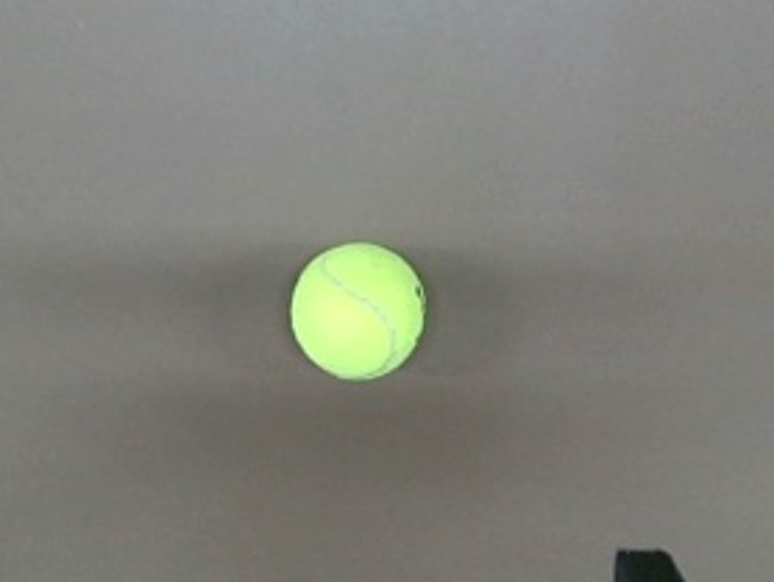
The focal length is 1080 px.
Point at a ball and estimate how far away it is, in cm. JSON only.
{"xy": [354, 310], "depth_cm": 47.9}
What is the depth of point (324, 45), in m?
0.544
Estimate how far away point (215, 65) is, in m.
0.546
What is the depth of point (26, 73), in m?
0.547
